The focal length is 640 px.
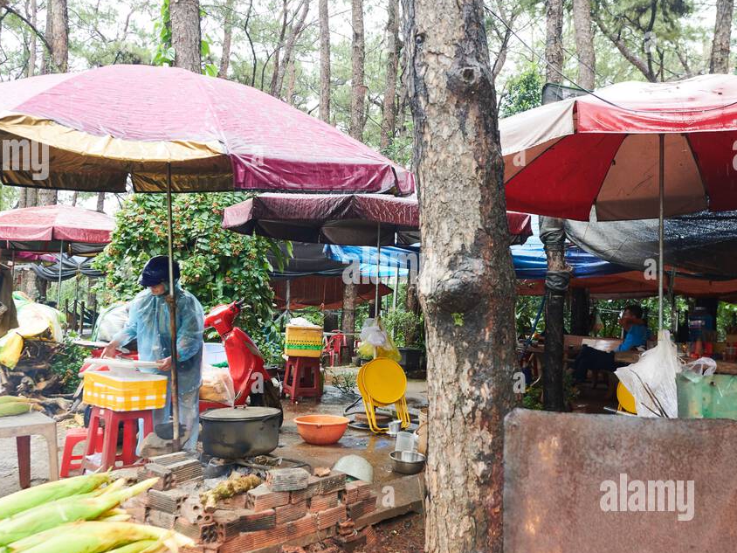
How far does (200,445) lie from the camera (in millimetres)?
6375

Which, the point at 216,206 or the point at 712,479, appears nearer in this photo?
the point at 712,479

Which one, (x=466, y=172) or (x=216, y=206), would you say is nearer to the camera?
(x=466, y=172)

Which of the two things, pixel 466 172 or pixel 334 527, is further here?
pixel 334 527

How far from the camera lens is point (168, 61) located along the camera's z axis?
811cm

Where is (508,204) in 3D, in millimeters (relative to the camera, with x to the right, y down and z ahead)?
(1355, -684, 6165)

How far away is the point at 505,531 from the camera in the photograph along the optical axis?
78.3 inches

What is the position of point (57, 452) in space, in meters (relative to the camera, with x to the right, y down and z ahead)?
(-2.09, 1.19, 4.32)

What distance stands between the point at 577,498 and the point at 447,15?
7.57 feet

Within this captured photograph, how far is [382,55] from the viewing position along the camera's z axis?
1115 inches

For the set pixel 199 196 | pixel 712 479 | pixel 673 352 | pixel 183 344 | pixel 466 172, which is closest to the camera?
pixel 712 479

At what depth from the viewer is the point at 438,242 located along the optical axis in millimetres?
3037

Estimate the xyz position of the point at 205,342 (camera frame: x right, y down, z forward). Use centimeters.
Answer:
(-198, 82, 785)

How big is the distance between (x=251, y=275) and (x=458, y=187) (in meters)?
5.84

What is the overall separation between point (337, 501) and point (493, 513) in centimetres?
162

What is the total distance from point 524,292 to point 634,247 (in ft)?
24.8

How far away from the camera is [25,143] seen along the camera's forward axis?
4653 millimetres

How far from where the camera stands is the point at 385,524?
4.61 meters

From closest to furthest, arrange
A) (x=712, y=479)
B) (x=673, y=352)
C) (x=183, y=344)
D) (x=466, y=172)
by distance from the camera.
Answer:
(x=712, y=479) < (x=466, y=172) < (x=673, y=352) < (x=183, y=344)

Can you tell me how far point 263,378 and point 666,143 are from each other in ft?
15.9

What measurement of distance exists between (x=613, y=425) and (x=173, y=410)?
14.5 ft

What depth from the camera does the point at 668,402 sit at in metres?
4.44

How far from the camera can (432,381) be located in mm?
3066
